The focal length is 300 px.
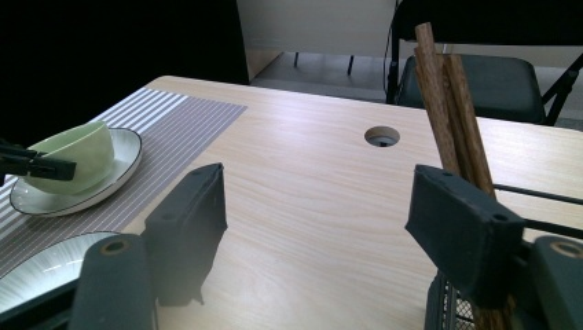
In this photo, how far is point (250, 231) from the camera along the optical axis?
34.3 centimetres

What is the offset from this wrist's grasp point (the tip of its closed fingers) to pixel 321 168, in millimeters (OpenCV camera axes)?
(32, -1, 290)

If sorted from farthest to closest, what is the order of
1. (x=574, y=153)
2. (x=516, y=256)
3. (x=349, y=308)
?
1. (x=574, y=153)
2. (x=349, y=308)
3. (x=516, y=256)

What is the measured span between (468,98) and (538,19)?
70.8 cm

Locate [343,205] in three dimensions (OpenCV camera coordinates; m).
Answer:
(0.061, 0.049, 0.352)

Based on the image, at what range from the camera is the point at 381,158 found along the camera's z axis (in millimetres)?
400

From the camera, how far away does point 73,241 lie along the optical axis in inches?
12.52

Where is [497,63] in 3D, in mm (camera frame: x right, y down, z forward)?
(675, -328, 970)

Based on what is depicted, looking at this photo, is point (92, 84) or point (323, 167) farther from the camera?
point (92, 84)

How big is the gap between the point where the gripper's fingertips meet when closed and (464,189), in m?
0.05

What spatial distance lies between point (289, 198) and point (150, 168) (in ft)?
0.76

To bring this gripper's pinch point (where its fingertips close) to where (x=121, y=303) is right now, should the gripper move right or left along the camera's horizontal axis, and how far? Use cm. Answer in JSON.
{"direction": "left", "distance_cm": 3.6}

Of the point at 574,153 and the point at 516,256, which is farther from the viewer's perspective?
the point at 574,153

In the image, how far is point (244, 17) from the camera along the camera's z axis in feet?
5.67

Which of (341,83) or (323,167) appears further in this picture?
(341,83)

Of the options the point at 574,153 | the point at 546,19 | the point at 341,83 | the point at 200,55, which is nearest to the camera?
the point at 574,153

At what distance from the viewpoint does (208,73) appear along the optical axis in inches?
66.34

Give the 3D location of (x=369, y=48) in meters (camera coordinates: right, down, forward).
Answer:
(0.402, -0.591, 1.529)

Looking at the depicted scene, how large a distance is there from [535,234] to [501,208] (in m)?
0.30

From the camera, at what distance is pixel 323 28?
1564 millimetres

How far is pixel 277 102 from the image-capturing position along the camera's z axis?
546mm

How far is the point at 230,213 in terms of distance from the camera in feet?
1.20

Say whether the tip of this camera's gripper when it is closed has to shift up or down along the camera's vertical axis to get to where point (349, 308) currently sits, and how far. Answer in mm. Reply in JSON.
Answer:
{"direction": "down", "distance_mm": 123}

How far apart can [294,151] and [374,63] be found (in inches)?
69.59

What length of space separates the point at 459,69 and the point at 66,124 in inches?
63.78

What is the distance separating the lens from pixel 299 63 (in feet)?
7.08

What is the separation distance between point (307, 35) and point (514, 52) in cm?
96.2
